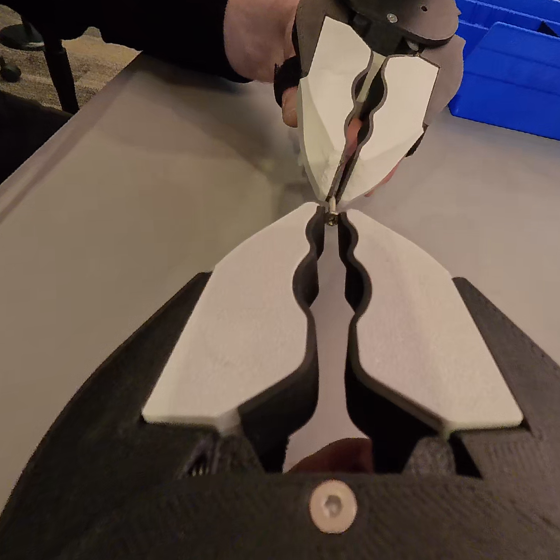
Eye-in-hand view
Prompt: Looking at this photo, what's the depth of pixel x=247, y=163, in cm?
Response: 29.6 centimetres.

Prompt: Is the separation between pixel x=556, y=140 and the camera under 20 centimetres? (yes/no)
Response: No.

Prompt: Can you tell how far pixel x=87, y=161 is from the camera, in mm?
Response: Around 274 millimetres.

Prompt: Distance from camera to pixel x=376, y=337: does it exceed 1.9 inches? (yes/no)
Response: Yes.

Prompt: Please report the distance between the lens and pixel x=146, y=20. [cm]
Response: It's 31.8 centimetres away.

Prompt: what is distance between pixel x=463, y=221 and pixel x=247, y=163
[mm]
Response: Estimated: 173 millimetres.

